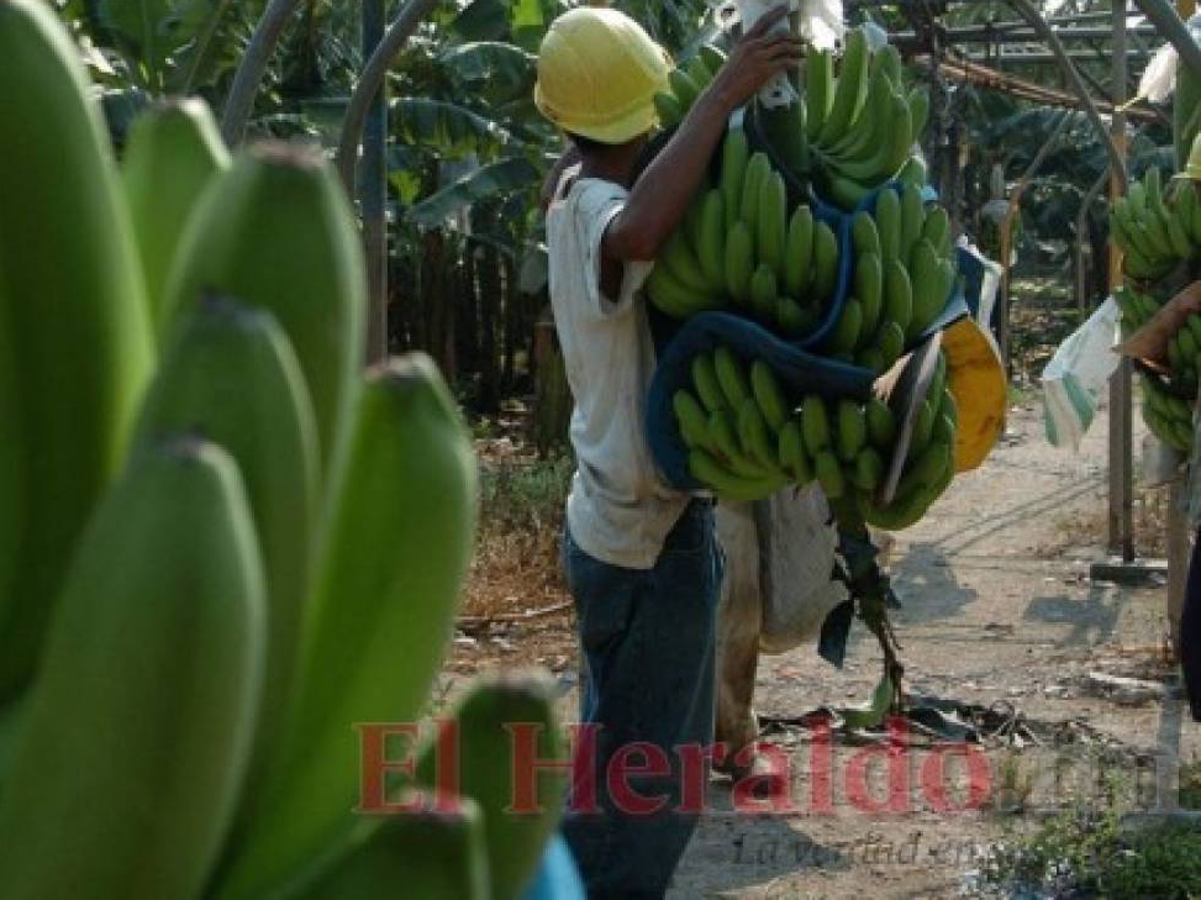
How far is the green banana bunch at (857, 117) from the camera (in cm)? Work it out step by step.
Opposite edges: (852, 28), (852, 209)
Real size ~ 34.9 cm
Size in pixels = 209 - 28 = 181 px
Focal length ~ 2030 px
Distance = focal length * real size / size in pixels = 2030 * 34.9 / 181 = 391.4 cm
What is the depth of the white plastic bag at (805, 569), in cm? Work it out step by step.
Opposite edges: (791, 488), (798, 647)
Real size ~ 37.1 cm
Size in pixels = sqrt((798 - 791)**2 + (647 - 488)**2) = 159 px
Distance = focal length * real size / size in pixels = 2030 * 37.1 / 159 = 473.7 cm
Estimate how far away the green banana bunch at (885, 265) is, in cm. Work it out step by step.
Opposite edges: (909, 182), (880, 371)
Real size ~ 34.3 cm
Size in pixels = sqrt((909 - 880)**2 + (371 - 182)**2) = 191 px
Distance = focal length * real size / size in pixels = 2030 * 34.3 / 191 = 364.5 cm
